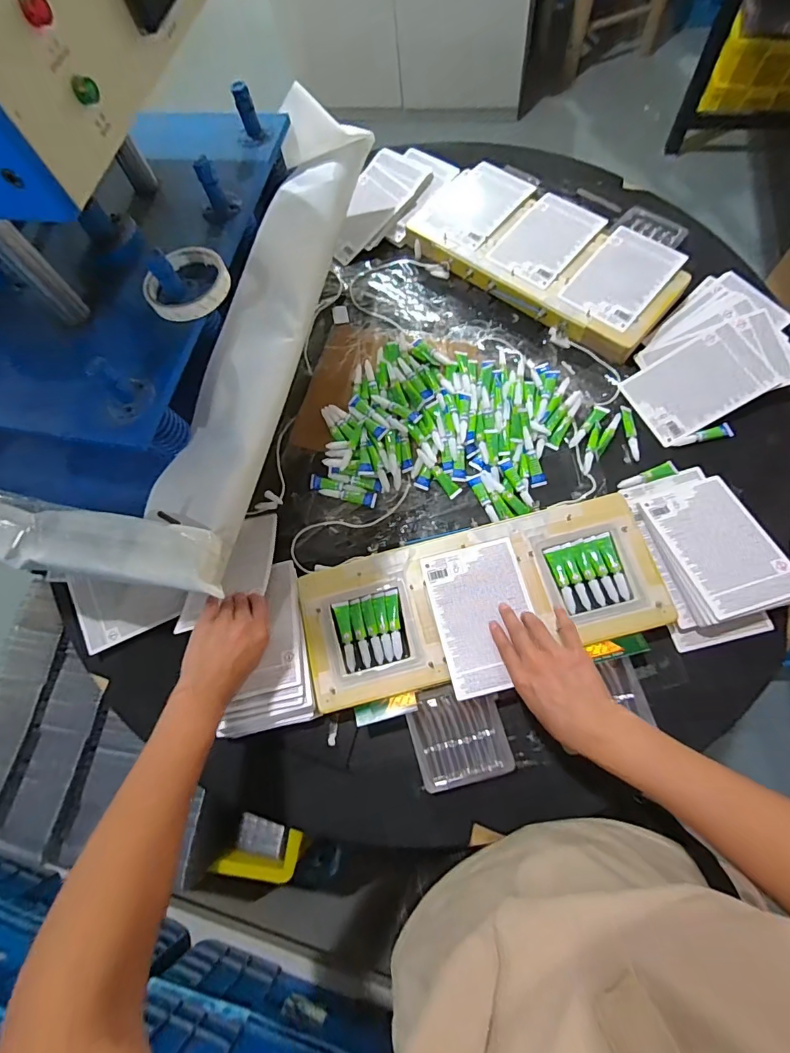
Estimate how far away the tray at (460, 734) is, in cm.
52.2
